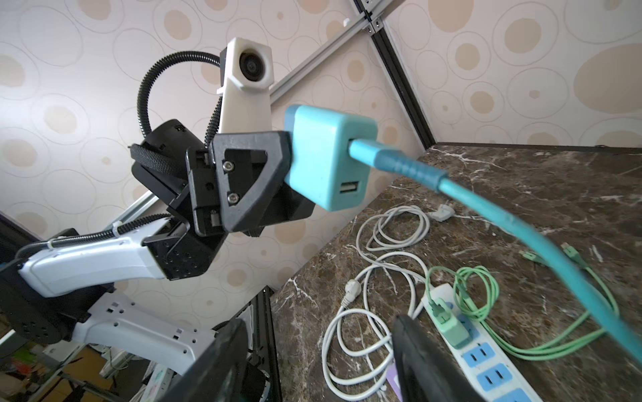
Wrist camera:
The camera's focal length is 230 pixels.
Q: To drag the long power strip toward the middle of the image, which side of it do you hold, right or left?
A. left
B. right
A: A. left
Q: If this photo were flipped vertically, would the plug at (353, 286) appear on the right or left side of the gripper?
A. left
B. right
A: B. right
Q: Tapping the plug on its left side as the camera sees it: will that move the plug away from the long power strip?
A. yes
B. no
A: B. no
Q: Switching sharp focus from the plug to the long power strip, should the focus distance move nearer or farther?
A. nearer
B. farther
A: A. nearer
Q: For an observer way out past the long power strip and the plug, facing the camera, which would be the foreground object, the plug or the long power strip?
A. the long power strip
B. the plug
A: B. the plug
